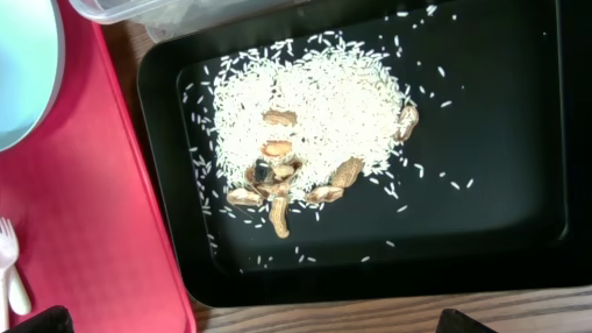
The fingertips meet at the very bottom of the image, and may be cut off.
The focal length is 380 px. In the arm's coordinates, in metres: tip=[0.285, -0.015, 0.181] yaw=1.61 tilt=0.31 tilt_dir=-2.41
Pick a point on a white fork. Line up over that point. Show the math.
White fork: at (5, 241)
Where the gripper would land: (307, 188)
Gap right in the image ~ -0.276 m
Gap up in the image ~ -0.062 m
Image right, in the arm's axes = (cos(yaw), sin(yaw)) = (cos(1.61), sin(1.61)) = (-0.039, 0.999)
Image up, in the arm's axes = (-sin(yaw), cos(yaw)) = (-0.999, -0.039)
Move = gap right * image right + gap up * image up = -0.276 * (-0.039, 0.999) + (-0.062) * (-0.999, -0.039) = (0.073, -0.273) m
Goal = tip + move = (0.285, -0.015) + (0.073, -0.273) = (0.358, -0.288) m
Length of the move = sqrt(0.073**2 + (-0.273)**2) = 0.283 m
Already lined up (within 0.02 m)? 0.283 >= 0.02, so no
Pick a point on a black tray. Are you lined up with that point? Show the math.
Black tray: at (527, 231)
Where the gripper would land: (307, 188)
Gap right in the image ~ 0.145 m
Gap up in the image ~ -0.023 m
Image right, in the arm's axes = (cos(yaw), sin(yaw)) = (cos(1.61), sin(1.61)) = (-0.039, 0.999)
Image up, in the arm's axes = (-sin(yaw), cos(yaw)) = (-0.999, -0.039)
Move = gap right * image right + gap up * image up = 0.145 * (-0.039, 0.999) + (-0.023) * (-0.999, -0.039) = (0.017, 0.146) m
Goal = tip + move = (0.285, -0.015) + (0.017, 0.146) = (0.302, 0.131) m
Length of the move = sqrt(0.017**2 + 0.146**2) = 0.147 m
Lined up (within 0.02 m)? 0.147 >= 0.02, so no
